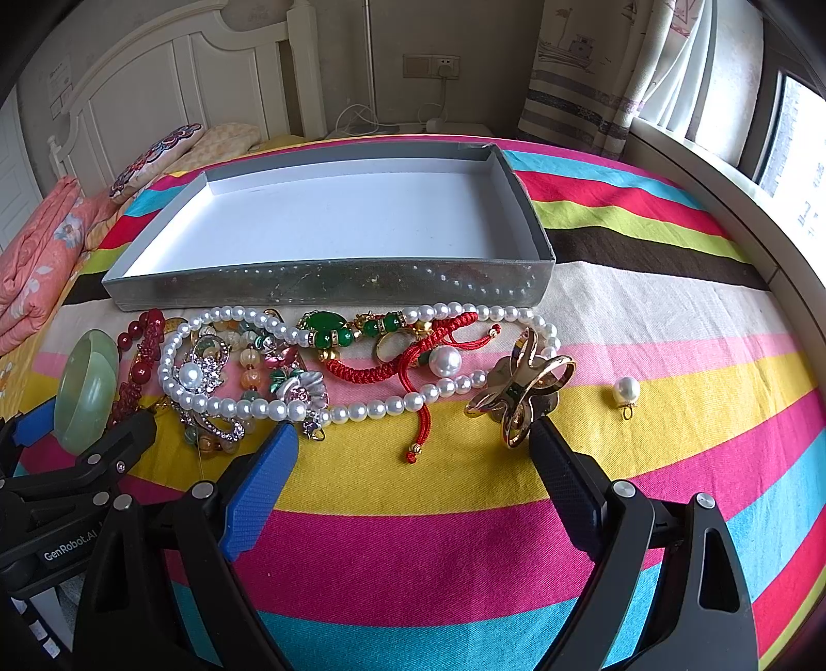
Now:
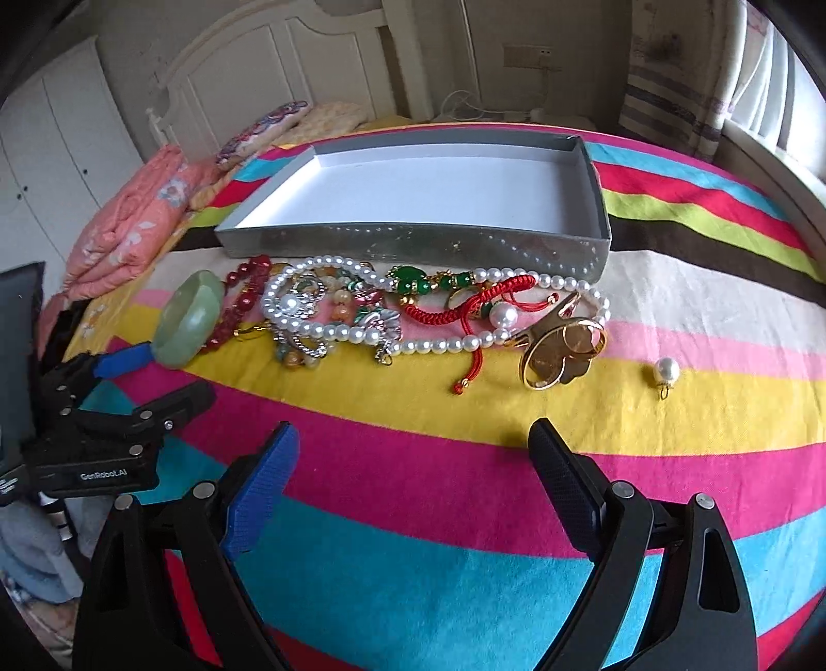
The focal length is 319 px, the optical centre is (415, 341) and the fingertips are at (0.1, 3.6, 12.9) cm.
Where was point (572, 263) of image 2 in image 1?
[508, 286]
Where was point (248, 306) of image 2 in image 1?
[144, 378]
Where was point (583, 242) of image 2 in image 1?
[525, 266]
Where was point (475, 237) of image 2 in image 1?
[397, 269]
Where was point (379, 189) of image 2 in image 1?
[277, 216]
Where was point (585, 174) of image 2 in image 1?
[504, 185]
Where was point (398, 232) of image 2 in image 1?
[305, 270]
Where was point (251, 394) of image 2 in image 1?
[169, 488]
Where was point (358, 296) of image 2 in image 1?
[268, 355]
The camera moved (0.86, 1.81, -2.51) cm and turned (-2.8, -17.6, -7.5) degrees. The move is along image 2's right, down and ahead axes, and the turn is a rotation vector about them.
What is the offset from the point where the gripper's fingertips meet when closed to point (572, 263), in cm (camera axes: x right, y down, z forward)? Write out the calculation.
Same point in image 1: (508, 286)
Lens distortion: too large to triangulate
Estimated depth ≈ 14.9 cm
Right of the camera ≈ 8.2 cm
Down from the camera ≈ -4.1 cm
Offset = (right, down, depth) − fingertips = (8.2, -4.1, 14.9) − (0.1, 3.6, 12.9) = (8.1, -7.7, 2.0) cm
Is that point where the fingertips would close? no
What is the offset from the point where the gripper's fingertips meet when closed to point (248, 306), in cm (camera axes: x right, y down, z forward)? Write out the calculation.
Same point in image 1: (144, 378)
Lens distortion: too large to triangulate
Estimated depth ≈ 18.0 cm
Right of the camera ≈ -10.5 cm
Down from the camera ≈ -2.2 cm
Offset = (right, down, depth) − fingertips = (-10.5, -2.2, 18.0) − (0.1, 3.6, 12.9) = (-10.6, -5.8, 5.1) cm
Is that point where the fingertips would close? no
